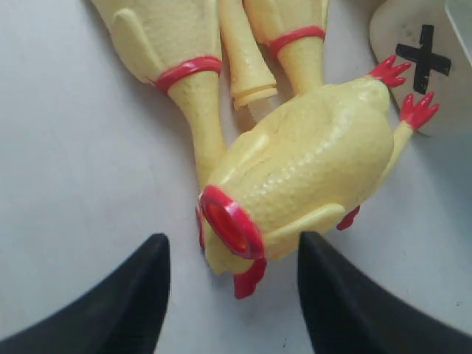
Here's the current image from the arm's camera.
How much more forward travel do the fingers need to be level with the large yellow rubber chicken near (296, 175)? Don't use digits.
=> three inches
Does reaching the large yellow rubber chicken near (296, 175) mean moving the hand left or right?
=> right
